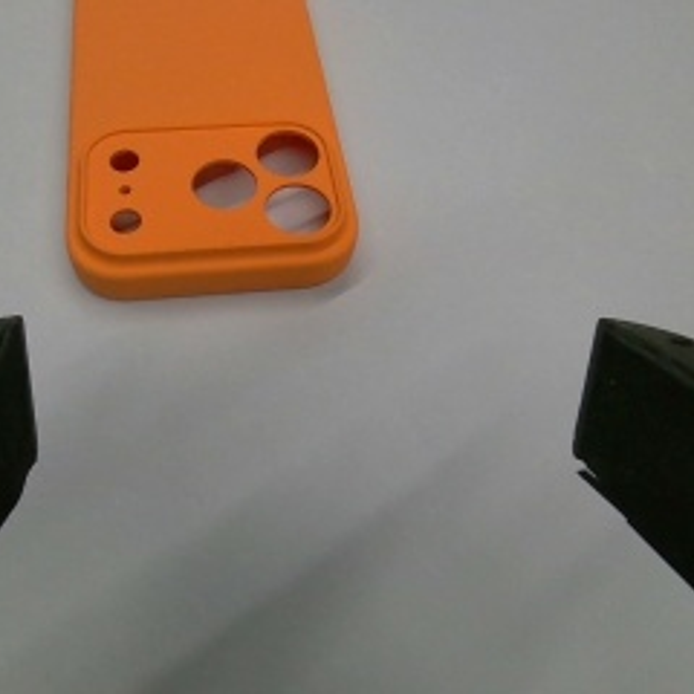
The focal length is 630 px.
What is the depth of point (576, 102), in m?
0.206
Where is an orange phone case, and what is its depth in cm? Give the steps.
Position in the image: (212, 206)
Edges: (70, 148), (339, 148)
Apparent size = 339 - 70 = 269 px
Actual size ~ 7.3 cm
Depth = focal length * actual size / apparent size = 630 * 7.3 / 269 = 17.1 cm
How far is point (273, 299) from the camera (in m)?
0.165
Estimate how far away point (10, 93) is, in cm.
19.4
